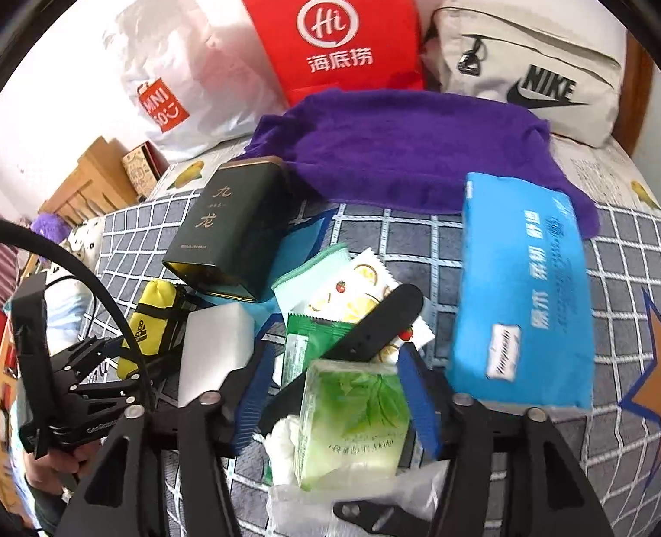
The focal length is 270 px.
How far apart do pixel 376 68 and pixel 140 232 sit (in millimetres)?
429

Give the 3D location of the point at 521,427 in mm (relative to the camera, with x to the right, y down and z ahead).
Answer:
(62, 51, 58)

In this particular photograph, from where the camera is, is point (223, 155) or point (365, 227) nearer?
point (365, 227)

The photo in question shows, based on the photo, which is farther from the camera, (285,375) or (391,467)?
(285,375)

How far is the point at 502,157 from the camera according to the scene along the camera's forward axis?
0.242 meters

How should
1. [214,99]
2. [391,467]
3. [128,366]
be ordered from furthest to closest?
[214,99] > [128,366] > [391,467]

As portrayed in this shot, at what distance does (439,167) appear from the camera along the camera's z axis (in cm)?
24.9

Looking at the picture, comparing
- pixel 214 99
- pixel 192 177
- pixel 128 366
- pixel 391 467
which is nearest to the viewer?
pixel 391 467

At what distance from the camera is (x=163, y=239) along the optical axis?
1.010ft

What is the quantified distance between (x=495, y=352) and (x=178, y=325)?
238mm

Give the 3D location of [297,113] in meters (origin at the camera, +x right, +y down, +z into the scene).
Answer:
(-0.050, -0.231, 0.346)

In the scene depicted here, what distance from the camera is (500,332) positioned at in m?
0.107

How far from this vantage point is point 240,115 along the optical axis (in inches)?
14.40

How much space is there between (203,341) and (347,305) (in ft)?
0.363

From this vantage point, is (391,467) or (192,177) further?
(192,177)

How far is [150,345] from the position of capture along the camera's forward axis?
0.618 feet

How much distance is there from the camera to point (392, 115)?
1.074ft

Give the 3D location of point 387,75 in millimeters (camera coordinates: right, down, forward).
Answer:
(79, -278, 303)

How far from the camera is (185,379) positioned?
0.524ft

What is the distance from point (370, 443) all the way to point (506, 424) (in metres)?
0.071

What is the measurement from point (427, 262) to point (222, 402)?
0.178 metres

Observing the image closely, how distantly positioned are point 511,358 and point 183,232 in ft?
0.807

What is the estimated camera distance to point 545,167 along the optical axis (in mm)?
188
